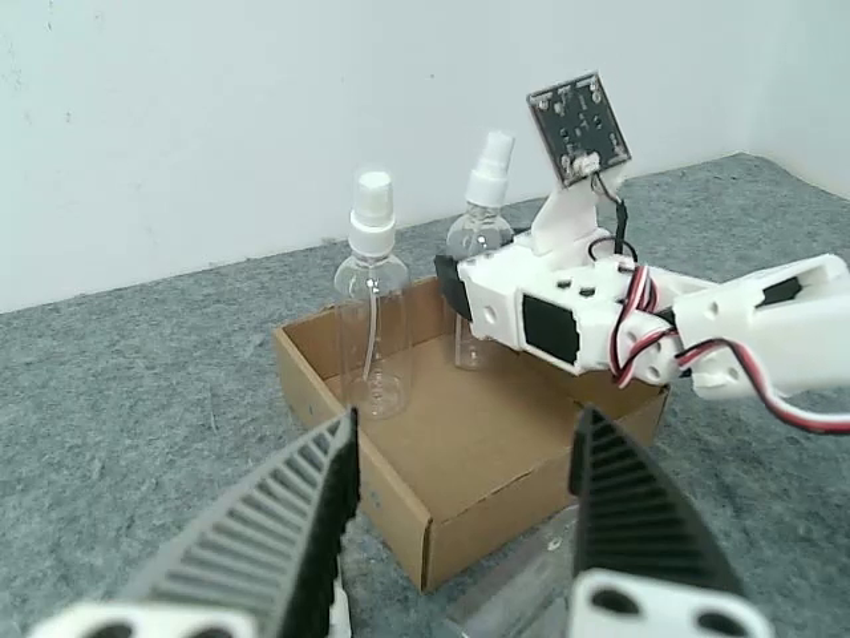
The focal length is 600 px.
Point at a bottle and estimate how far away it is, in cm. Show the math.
Location: (373, 279)
Edge pixels: (337, 295), (408, 294)
Apparent size = sqrt((408 - 337)^2 + (295 - 294)^2) = 71 px
Real size ≈ 3.7 cm
Distance from the camera = focal length * real size / apparent size = 600 * 3.7 / 71 = 31.3 cm
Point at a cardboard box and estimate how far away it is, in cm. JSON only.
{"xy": [465, 471], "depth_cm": 31.8}
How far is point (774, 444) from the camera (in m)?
0.338
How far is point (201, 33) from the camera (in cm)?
38.6
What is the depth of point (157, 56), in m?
0.381
